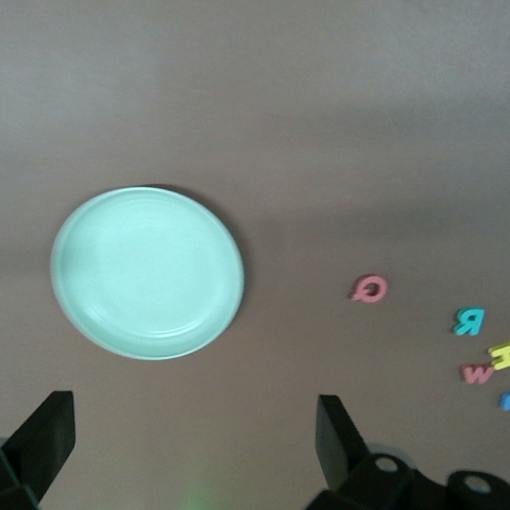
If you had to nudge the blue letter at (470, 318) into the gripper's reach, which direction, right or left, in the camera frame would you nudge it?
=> Left
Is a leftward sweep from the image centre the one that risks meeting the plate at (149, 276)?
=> Yes
